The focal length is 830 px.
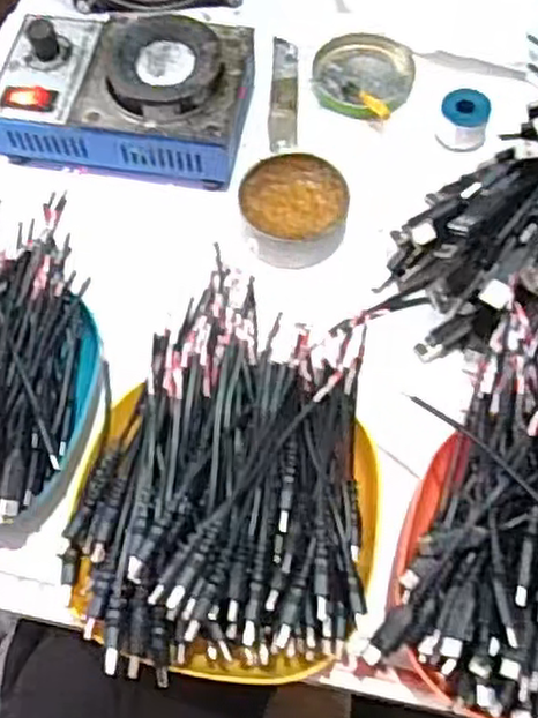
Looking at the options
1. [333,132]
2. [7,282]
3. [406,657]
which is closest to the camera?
[406,657]

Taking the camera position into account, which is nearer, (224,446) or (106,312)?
(224,446)

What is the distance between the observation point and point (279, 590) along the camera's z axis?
34.6 centimetres

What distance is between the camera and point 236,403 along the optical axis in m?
0.385

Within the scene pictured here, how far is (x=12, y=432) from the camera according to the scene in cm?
39.0

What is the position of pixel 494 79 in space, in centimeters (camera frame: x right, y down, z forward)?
(14.4, -17.9, 53.2)

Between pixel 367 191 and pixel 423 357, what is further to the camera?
pixel 367 191

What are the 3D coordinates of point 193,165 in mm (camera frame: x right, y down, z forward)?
(-45, -114, 488)

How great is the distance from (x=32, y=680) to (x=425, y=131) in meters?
0.389

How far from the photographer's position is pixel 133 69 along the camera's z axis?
0.476m

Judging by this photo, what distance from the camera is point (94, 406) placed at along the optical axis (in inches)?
16.75

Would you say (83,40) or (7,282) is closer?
(7,282)

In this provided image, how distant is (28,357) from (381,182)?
235 mm

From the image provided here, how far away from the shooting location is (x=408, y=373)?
0.450 m

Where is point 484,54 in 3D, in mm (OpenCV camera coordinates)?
(138, -195, 534)

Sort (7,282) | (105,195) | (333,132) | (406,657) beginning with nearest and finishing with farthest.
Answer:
(406,657) → (7,282) → (105,195) → (333,132)

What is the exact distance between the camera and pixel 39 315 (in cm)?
42.1

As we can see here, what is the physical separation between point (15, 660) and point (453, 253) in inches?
12.43

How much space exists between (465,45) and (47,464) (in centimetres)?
37.1

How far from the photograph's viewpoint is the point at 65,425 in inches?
16.52

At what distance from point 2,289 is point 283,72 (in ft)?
0.811

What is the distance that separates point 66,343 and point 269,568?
16.3 centimetres

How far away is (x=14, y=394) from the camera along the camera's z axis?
399mm
